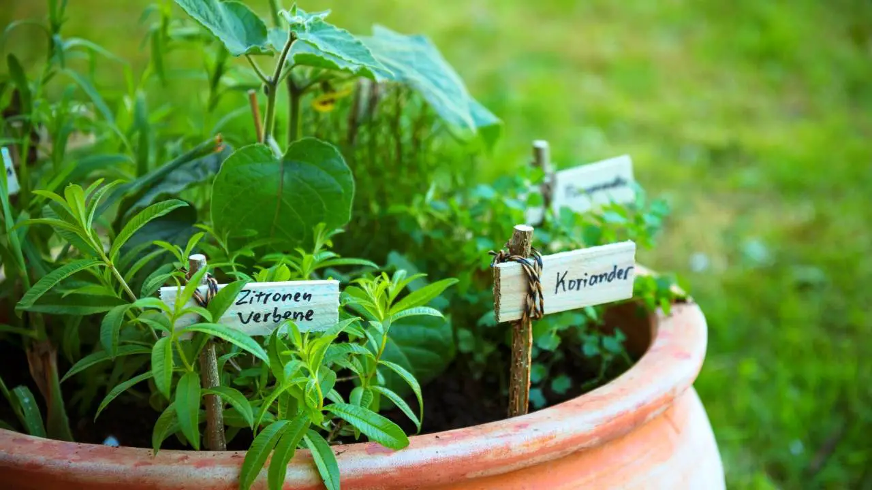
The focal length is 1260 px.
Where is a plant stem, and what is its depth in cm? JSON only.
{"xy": [274, 86], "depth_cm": 72.3}
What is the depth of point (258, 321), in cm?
65.5
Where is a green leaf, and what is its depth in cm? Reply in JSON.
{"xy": [432, 81], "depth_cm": 83.3}
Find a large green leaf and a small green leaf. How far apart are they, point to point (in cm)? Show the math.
Large green leaf: at (283, 190), depth ≈ 74.7 cm
Small green leaf: at (103, 357), depth ≈ 65.5 cm
Offset across the image ≈ 12.3 cm
Depth offset = 74.7 − 65.5 = 9.2 cm
Distance = √(offset across the image² + depth offset²) = √(12.3² + 9.2²) = 15.4 cm
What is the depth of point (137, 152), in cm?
83.7
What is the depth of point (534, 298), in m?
0.704
